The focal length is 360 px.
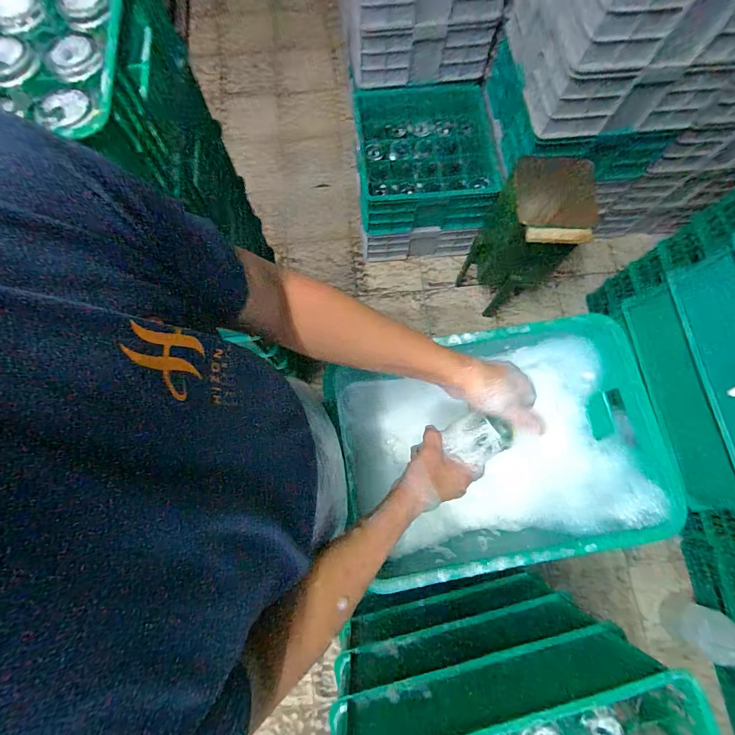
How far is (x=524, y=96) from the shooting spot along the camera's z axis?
1.243m

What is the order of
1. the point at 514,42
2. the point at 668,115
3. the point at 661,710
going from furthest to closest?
1. the point at 514,42
2. the point at 668,115
3. the point at 661,710

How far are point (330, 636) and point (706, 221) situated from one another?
1.391 meters

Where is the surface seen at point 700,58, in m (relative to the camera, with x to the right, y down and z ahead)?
(0.874, -0.811, 0.952)

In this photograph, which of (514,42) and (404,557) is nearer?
(404,557)

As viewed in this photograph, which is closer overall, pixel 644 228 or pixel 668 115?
pixel 668 115

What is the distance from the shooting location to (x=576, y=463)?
0.681 meters

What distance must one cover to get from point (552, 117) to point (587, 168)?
0.266m

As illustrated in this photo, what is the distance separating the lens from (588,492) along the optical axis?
63.3 cm

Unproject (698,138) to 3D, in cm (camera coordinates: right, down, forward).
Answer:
(110.4, -76.3, 120.9)

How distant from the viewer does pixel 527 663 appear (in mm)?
545

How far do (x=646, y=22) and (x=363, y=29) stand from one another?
87.5cm

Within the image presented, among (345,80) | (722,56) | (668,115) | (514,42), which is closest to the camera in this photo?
(722,56)

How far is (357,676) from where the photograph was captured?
655 millimetres

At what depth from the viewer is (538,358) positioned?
28.34 inches

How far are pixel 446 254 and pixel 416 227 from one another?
0.829 feet

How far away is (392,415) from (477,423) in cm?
25.9

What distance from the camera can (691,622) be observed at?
1233 millimetres

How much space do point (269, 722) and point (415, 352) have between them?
5.226 feet

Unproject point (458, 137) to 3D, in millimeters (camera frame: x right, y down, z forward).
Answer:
(350, -881, 1390)

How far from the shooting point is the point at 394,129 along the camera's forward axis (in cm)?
137.5

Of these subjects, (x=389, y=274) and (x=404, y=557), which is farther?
(x=389, y=274)

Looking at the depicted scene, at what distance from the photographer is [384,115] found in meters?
1.482
